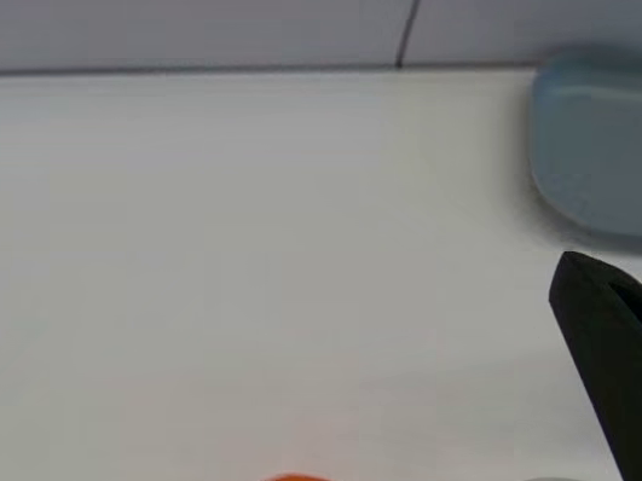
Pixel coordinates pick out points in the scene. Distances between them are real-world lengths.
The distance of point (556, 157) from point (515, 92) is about 5.9 centimetres.
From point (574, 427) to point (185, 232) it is 25.9 centimetres.
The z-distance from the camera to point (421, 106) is 55.6 centimetres.
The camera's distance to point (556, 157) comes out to 54.0 centimetres.
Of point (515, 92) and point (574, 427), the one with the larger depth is point (515, 92).
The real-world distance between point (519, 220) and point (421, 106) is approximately 10.4 centimetres.
